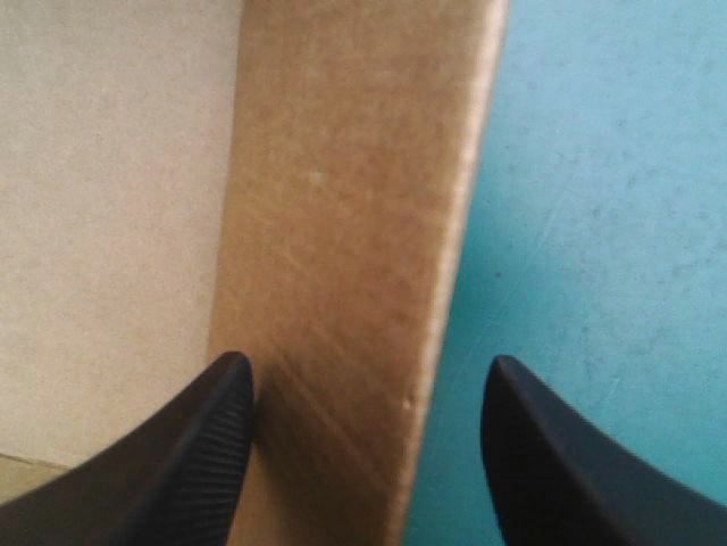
How much deeper does the spot at pixel <46, 389> sit in the image than the spot at pixel <626, 176>, in mm? Just the number.

32

The spot at pixel <151, 130> — depth, in mm? Just the number.

182

Please estimate how far the spot at pixel <135, 353> lies from the spot at pixel <626, 176>. (in mm) Just the number.

169

Compute the depth of the spot at pixel <606, 353> in camera coordinates. (in mm) Just the number.

176

Compute the norm of the vector from the spot at pixel <46, 389> to the spot at pixel <151, 130>. (in mm) Just the number.

100

How far from the camera would you say the spot at pixel <437, 497> is, in mm? Just the number.

190

Judging from the image, how far is the spot at pixel <437, 497> from the spot at pixel <108, 298>, in mm? Just the number.

130

